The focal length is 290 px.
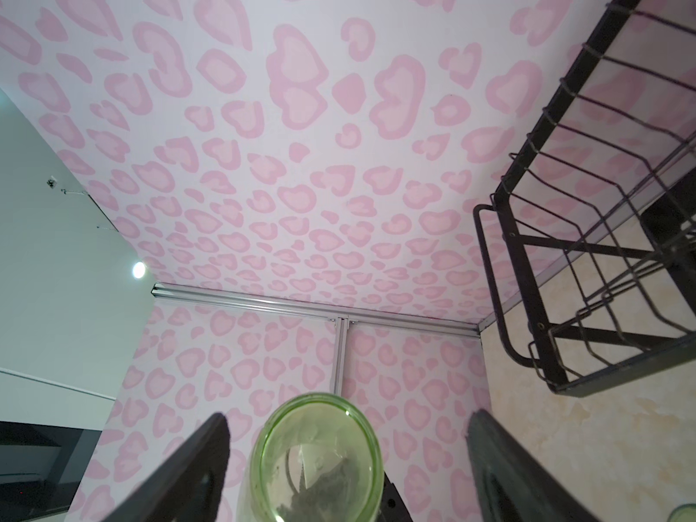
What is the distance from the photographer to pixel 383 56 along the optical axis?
33.7cm

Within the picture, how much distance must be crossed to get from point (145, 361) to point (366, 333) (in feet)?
1.98

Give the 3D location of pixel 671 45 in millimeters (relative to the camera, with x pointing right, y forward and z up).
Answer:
(325, 298, 204)

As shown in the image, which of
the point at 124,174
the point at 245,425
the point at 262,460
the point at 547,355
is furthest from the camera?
the point at 245,425

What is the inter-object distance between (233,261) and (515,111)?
2.102ft

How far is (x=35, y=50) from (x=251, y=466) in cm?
55.3

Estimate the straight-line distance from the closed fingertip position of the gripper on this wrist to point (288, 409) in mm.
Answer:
52

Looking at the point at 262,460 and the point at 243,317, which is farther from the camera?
the point at 243,317

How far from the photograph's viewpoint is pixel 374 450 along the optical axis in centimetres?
13.1

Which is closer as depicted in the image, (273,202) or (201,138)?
(201,138)

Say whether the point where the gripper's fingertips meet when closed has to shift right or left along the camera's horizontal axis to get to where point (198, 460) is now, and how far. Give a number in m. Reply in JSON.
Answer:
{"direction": "left", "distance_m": 0.036}

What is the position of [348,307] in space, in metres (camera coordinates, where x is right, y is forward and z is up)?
(0.000, 0.864, -0.129)

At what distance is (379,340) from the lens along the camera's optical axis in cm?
85.6

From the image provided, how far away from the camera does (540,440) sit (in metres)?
0.55

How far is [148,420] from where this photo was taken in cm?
70.2

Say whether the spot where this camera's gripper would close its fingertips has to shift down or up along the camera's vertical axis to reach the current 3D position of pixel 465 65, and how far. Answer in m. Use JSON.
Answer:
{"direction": "up", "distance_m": 0.259}

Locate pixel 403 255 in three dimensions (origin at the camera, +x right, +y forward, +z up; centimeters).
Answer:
(12.2, 64.0, 1.0)

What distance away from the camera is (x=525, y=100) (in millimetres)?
356

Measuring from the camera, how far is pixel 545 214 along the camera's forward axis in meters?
0.50

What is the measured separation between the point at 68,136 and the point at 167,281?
449 mm

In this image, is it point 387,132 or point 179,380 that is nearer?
point 387,132

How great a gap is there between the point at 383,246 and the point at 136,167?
48.3cm

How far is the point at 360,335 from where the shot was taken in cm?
85.8

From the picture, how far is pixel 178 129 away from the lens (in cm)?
44.9

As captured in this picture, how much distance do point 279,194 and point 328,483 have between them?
472 mm

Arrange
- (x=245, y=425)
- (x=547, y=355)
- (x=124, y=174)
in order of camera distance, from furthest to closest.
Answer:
(x=245, y=425) > (x=124, y=174) > (x=547, y=355)

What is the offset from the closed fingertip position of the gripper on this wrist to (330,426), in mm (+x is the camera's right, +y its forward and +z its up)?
(-6, 42, -22)
